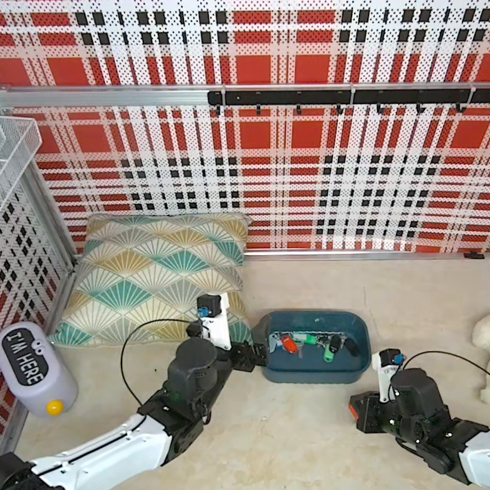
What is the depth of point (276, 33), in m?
0.85
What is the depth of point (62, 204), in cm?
116.0
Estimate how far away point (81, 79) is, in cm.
90.7
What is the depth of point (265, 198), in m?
1.16
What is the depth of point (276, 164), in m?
1.08
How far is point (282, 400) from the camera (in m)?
0.97
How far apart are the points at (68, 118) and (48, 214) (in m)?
0.26
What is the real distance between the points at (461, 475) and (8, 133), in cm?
103.3
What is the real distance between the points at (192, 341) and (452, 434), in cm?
39.6
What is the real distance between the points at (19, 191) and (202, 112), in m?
0.47
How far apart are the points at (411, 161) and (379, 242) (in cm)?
26.4
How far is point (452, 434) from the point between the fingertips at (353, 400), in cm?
25.6
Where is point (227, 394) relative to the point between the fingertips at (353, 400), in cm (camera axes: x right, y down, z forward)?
-25.4, 0.5, 8.1
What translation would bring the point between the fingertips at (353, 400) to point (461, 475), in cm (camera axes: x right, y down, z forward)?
9.8, 4.4, -26.6
